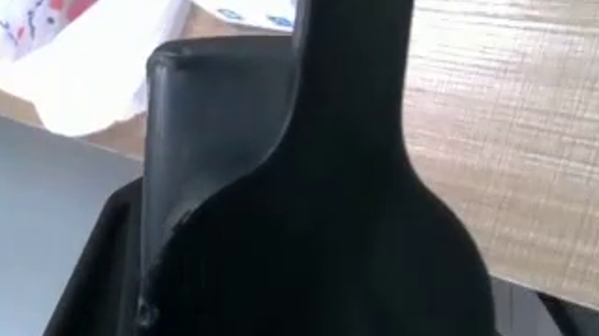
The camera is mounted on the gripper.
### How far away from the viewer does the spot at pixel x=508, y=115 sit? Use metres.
about 0.364m

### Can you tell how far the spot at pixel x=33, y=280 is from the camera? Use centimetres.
about 167.7cm

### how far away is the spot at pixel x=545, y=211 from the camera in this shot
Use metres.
about 0.347m

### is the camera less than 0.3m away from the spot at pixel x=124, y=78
nope

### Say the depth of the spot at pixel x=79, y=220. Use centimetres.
about 160.6cm

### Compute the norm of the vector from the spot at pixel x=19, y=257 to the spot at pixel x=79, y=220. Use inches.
about 11.6in

